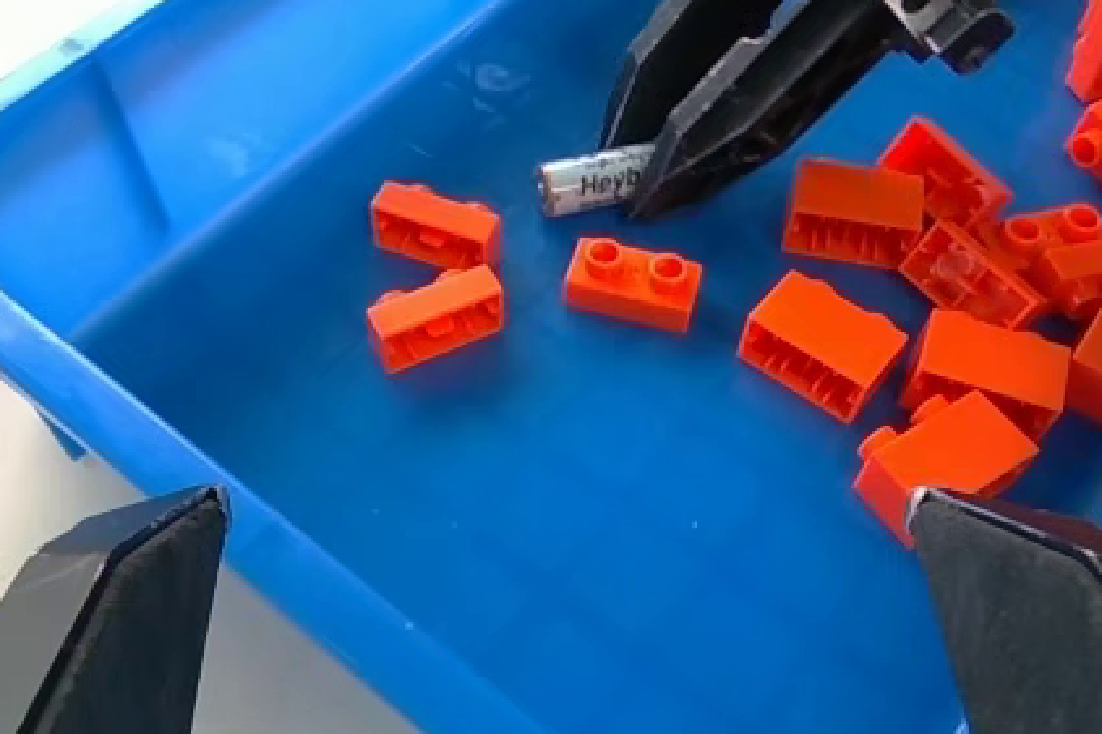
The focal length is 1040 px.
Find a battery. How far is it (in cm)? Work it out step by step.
Pixel: (588, 178)
Opposite edges: (538, 192), (643, 171)
Apparent size = √((643 − 538)² + (192 − 171)²) = 107 px
Real size ≈ 2.6 cm
Distance = focal length × real size ÷ apparent size = 1040 × 2.6 ÷ 107 = 25.3 cm
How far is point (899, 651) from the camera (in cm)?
19.6
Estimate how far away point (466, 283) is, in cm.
22.7
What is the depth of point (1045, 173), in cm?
25.7
